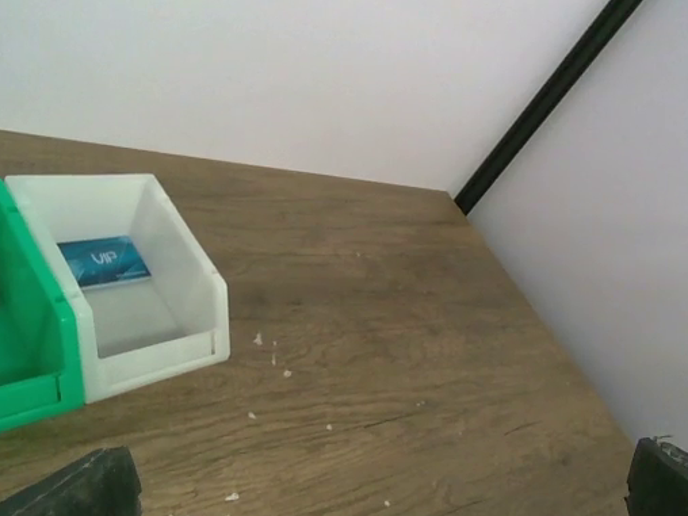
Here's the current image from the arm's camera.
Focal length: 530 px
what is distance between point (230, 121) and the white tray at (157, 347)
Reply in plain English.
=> The direct distance between point (230, 121) and the white tray at (157, 347) works out to 36.3 centimetres.
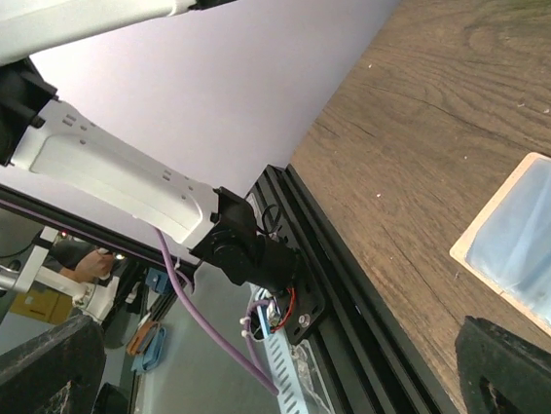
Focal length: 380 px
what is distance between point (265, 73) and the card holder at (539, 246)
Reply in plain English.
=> The direct distance between point (265, 73) and the card holder at (539, 246) works out to 54.0 centimetres.
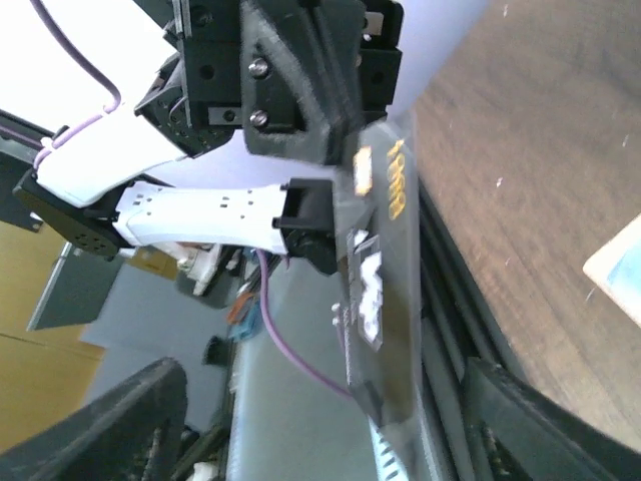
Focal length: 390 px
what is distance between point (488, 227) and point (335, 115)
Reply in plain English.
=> The direct distance between point (488, 227) and point (335, 115) works out to 29.5 centimetres.
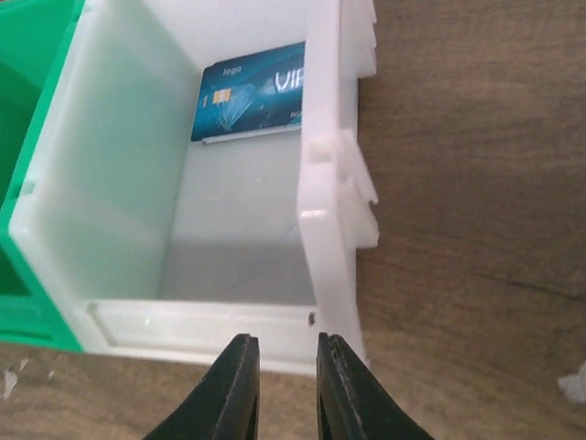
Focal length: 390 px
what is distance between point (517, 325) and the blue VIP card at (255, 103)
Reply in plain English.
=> The direct distance between point (517, 325) and the blue VIP card at (255, 103) works out to 15.9 centimetres.
